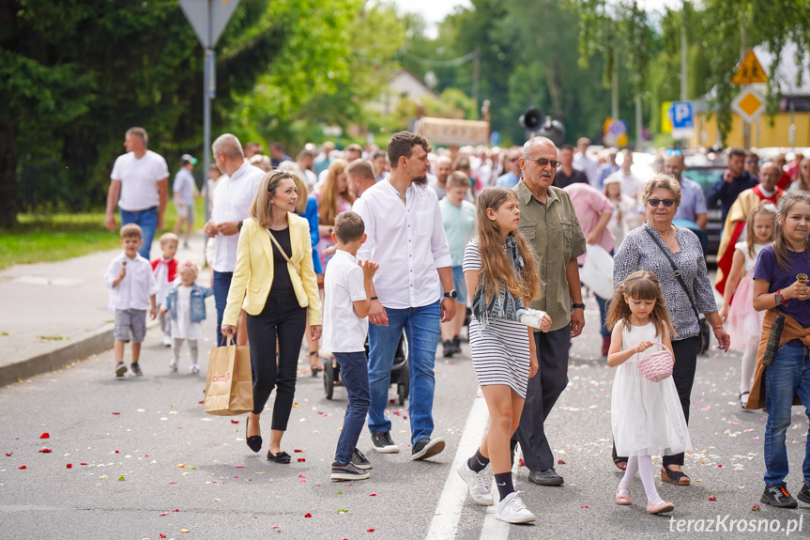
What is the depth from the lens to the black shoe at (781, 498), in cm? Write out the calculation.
Edges: (760, 500), (797, 502)
Physical size across the line of sight ≈ 20.1 cm
Size in pixels = √((797 - 760)² + (502 - 500)²) = 37 px
Focal length ≈ 2180 px
Distance from the camera = focal length × physical size / size in pixels = 2180 × 20.1 / 37 = 1184.3 cm
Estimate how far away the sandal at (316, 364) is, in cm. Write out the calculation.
Edges: (312, 351), (316, 376)
Physical size across the line of sight ≈ 23.4 cm
Size in pixels = √((316 - 312)² + (376 - 351)²) = 25 px
Distance from the camera = focal length × physical size / size in pixels = 2180 × 23.4 / 25 = 2040.5 cm
